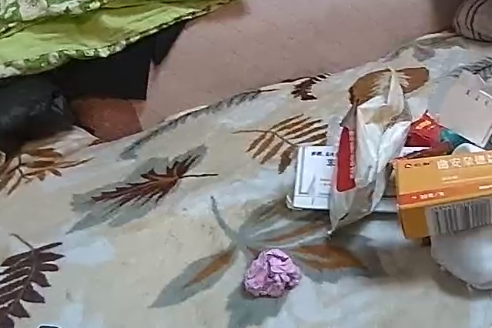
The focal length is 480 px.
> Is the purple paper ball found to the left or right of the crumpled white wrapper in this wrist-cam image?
left
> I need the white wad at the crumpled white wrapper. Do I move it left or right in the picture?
left
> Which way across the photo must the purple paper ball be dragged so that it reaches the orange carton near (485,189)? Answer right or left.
right
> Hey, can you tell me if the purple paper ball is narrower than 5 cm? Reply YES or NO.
YES
